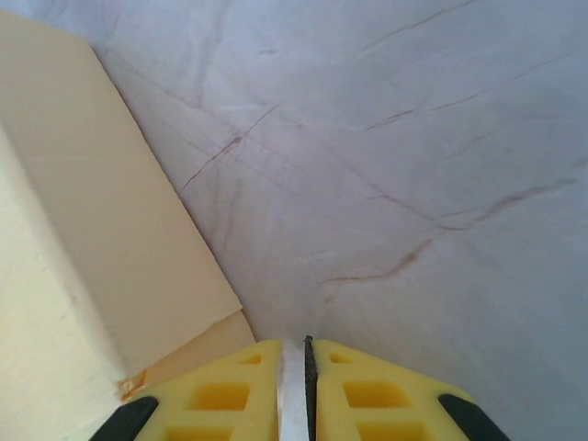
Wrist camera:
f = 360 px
Question: What's the distance to the spot at pixel <476, 334> from the camera position, in mm?
Answer: 78

Question: Where along the depth axis is the spot at pixel <463, 112>, counting from the camera, in mm?
Answer: 73

Question: Estimate the distance between the camera and the spot at pixel <50, 242>. (in mm)
Answer: 72

Question: From where this photo was taken, how far away is the spot at pixel <207, 231>, in mm?
Answer: 108

Question: How far would I have to move to get from the spot at pixel <207, 231> to the spot at pixel <340, 269> in a straight line, in mm?
Answer: 42

Question: What's the as-the-crow-flies distance from the spot at pixel <277, 51> to the spot at pixel <84, 157>, in mm?
Answer: 54

Question: Please tell me the depth of the spot at pixel <84, 157> as seen from the camera. (in mm)
Answer: 88

Question: What's the depth of the spot at pixel <340, 269> in this frame, in mm?
Answer: 90

